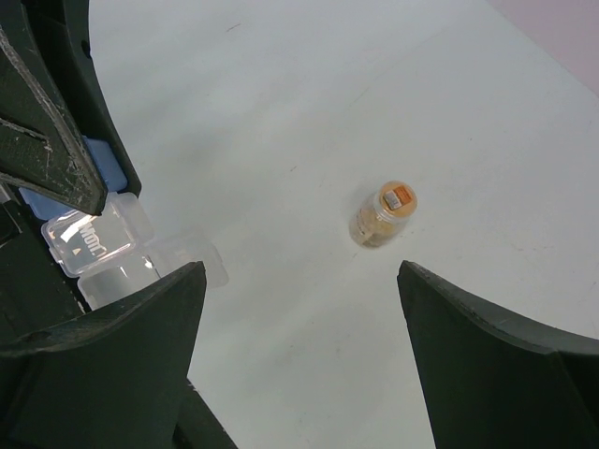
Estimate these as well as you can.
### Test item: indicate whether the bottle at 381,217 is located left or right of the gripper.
Right.

